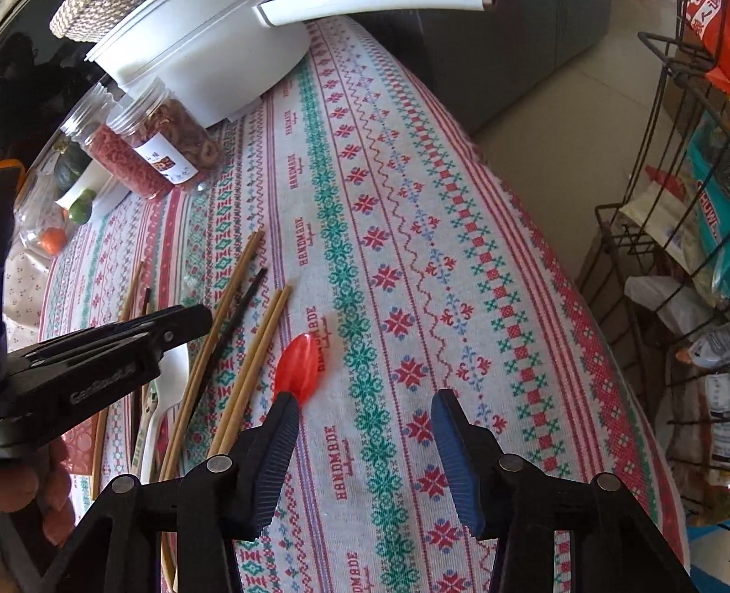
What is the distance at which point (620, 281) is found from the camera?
0.777 feet

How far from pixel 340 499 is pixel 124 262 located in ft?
1.015

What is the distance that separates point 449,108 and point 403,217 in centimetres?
37.4

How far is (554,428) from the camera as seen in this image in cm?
13.3

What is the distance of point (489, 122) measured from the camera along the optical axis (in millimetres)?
578

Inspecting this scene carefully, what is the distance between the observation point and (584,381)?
136 mm

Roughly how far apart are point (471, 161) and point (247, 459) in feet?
0.688

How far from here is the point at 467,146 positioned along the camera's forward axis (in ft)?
0.688

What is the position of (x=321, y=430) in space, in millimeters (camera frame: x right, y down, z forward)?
(-24, 66, 171)

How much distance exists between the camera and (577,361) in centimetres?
14.1

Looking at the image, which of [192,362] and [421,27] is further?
[421,27]

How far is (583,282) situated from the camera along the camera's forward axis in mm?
331

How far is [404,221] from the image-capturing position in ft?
0.660

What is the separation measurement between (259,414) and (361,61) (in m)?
0.337

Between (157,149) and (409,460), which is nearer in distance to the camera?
(409,460)

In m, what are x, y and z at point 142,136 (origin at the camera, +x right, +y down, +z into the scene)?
(-0.180, -0.137, 0.201)

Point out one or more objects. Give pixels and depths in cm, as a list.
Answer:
- white spoon (167, 392): 20.0 cm
- worktop (411, 192): 20.7 cm
- white pot (201, 55): 21.5 cm
- red spoon (299, 361): 17.9 cm

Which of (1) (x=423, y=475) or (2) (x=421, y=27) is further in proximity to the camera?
(2) (x=421, y=27)
